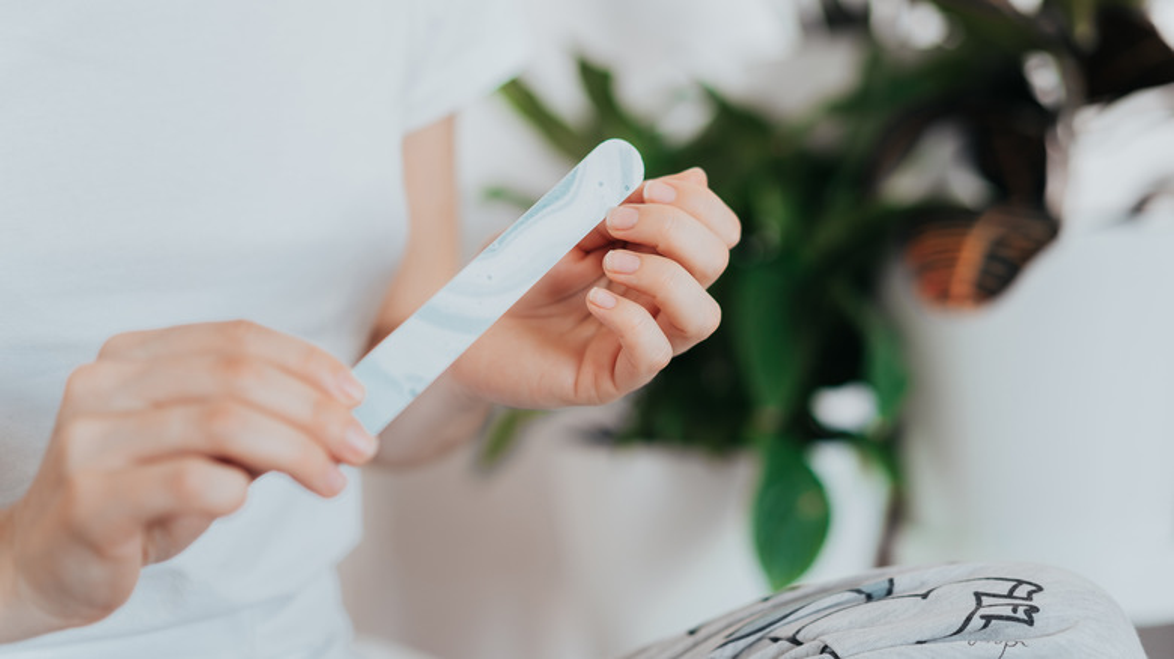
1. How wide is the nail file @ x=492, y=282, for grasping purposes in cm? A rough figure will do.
2 cm
